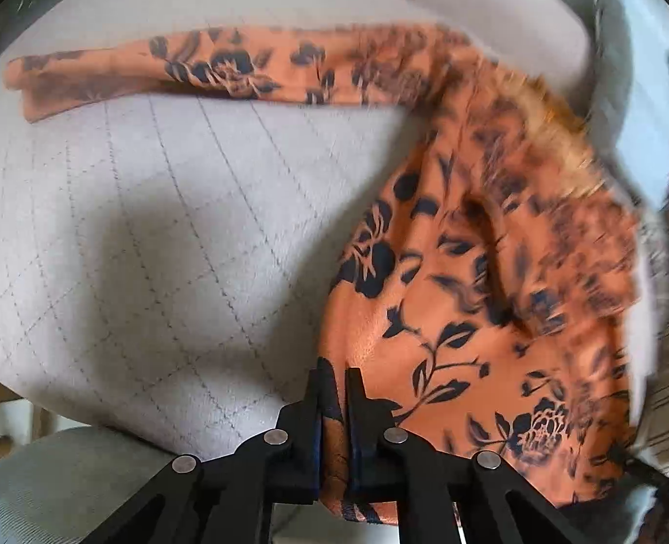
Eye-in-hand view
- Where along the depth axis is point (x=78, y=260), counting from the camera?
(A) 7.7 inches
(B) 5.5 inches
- (B) 5.5 inches
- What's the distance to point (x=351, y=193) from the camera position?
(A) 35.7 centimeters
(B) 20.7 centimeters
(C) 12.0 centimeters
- (B) 20.7 centimeters
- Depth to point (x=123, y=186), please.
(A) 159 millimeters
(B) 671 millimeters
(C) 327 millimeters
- (A) 159 millimeters
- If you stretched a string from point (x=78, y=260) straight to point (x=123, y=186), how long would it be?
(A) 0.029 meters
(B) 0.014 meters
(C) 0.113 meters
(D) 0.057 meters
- (D) 0.057 meters
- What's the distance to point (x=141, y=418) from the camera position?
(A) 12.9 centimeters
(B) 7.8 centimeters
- (A) 12.9 centimeters
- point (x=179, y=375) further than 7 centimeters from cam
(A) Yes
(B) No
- (A) Yes
